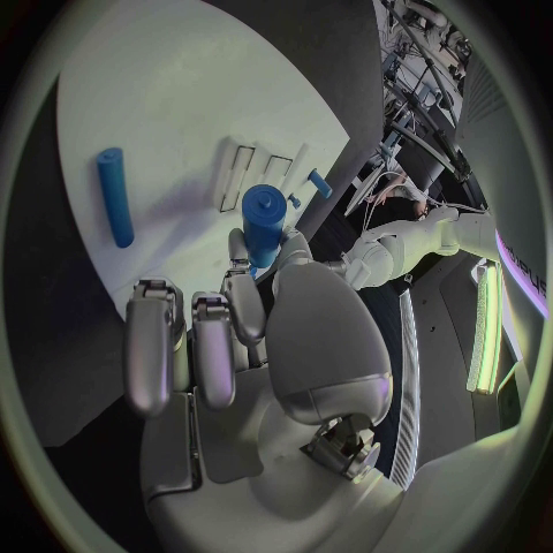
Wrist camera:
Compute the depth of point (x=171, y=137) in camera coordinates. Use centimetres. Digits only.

6.8

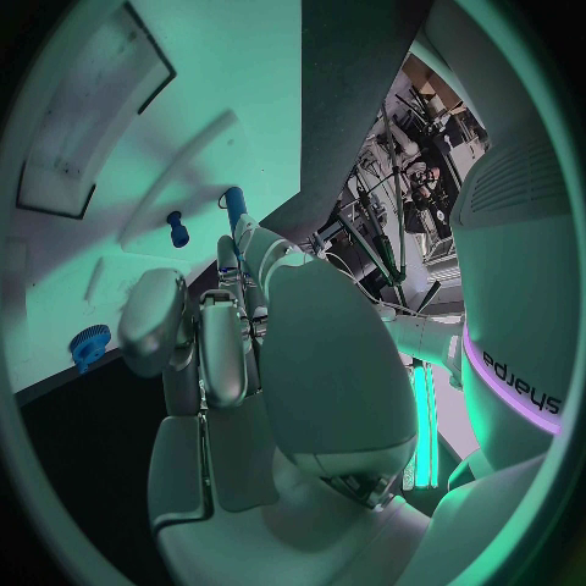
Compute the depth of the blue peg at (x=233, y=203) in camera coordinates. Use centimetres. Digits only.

12.5

